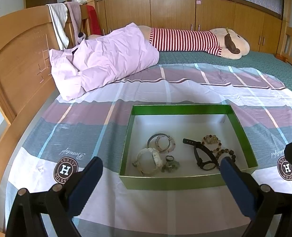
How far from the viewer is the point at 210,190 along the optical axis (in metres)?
0.26

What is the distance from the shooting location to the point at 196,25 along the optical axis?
3.332 ft

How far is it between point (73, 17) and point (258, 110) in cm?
105.9

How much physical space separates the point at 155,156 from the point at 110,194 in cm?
13.1

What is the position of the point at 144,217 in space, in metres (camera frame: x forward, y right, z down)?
(0.240, -0.007, 0.197)

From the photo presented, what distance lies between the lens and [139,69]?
69.2 centimetres

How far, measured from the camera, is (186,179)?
235 mm

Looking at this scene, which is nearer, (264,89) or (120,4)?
(264,89)

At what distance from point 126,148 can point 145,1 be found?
1.18 meters

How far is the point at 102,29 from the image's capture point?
1.07m

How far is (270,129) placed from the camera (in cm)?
35.2

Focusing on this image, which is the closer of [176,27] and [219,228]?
[219,228]

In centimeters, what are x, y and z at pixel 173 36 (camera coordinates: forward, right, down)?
(91.8, 18.4, -59.3)

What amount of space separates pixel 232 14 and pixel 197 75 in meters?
0.93

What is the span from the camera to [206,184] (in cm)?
25.6

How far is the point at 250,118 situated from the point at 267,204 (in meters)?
0.44

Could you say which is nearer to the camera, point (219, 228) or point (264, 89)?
point (219, 228)

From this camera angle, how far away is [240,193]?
0.219ft

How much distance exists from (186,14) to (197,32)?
227 mm

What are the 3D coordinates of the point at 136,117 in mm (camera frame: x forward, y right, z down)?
(411, -28, -3)

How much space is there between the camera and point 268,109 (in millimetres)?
426

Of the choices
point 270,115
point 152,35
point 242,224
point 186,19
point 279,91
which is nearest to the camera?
point 242,224

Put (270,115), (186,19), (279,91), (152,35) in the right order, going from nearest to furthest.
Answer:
(270,115)
(279,91)
(152,35)
(186,19)
